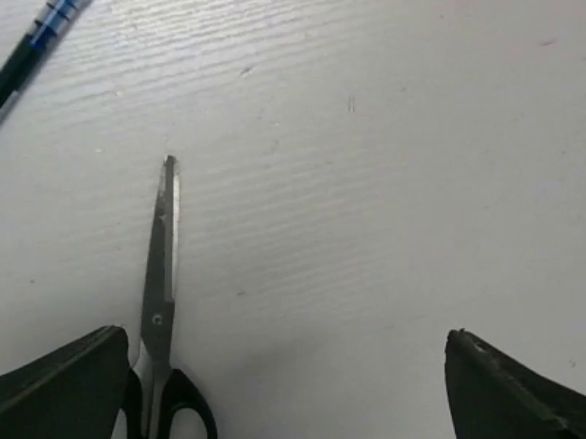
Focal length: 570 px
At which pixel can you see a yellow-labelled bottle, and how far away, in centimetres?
No yellow-labelled bottle in view, so I can't say.

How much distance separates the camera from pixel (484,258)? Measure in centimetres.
About 29.0 centimeters.

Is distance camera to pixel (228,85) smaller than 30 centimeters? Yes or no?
yes

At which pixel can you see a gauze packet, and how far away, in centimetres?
This image doesn't seem to have a gauze packet in it.

